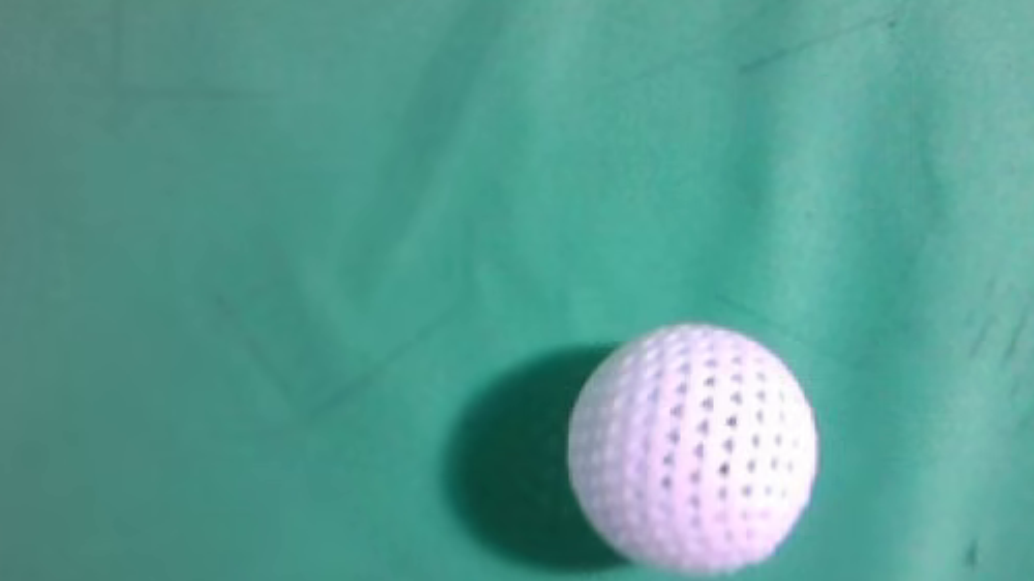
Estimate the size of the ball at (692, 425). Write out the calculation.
Actual span ≈ 3.8 cm
Endpoints: (692, 325), (692, 573)
Apparent span = 573 - 325 = 248 px
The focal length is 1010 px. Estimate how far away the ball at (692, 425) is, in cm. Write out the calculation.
Distance from the camera = focal length * actual span / apparent span = 1010 * 3.8 / 248 = 15.5 cm
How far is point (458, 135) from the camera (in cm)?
19.3
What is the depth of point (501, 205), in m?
0.192
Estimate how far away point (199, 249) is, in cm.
19.2
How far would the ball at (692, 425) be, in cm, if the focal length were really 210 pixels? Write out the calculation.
Distance from the camera = focal length * actual span / apparent span = 210 * 3.8 / 248 = 3.2 cm
